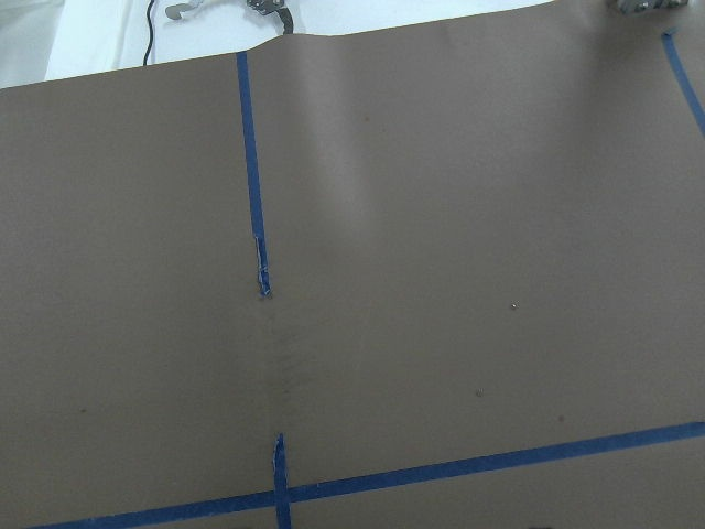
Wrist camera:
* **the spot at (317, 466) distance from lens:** 36.5 centimeters
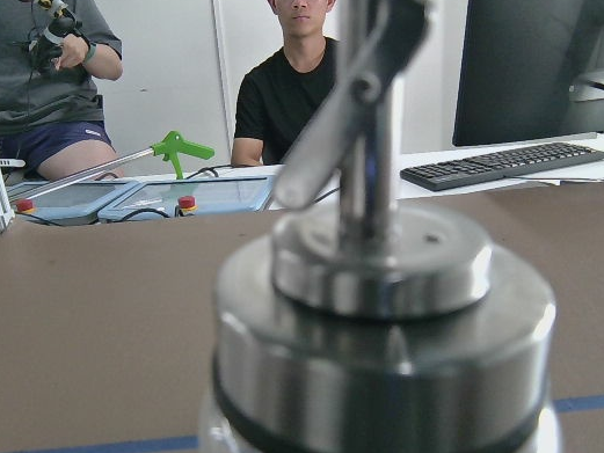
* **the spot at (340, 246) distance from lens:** 16.5 centimeters
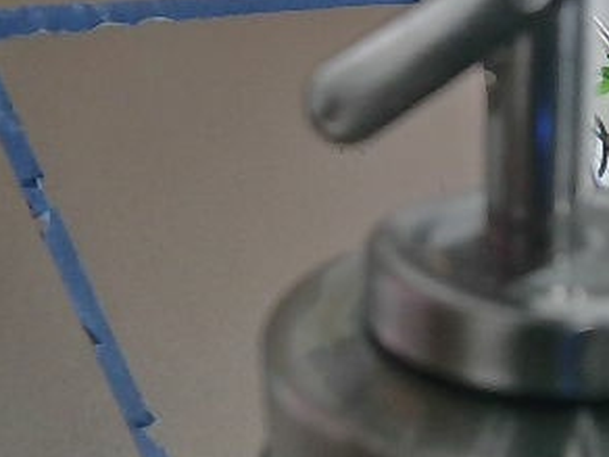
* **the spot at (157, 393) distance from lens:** 31.2 centimeters
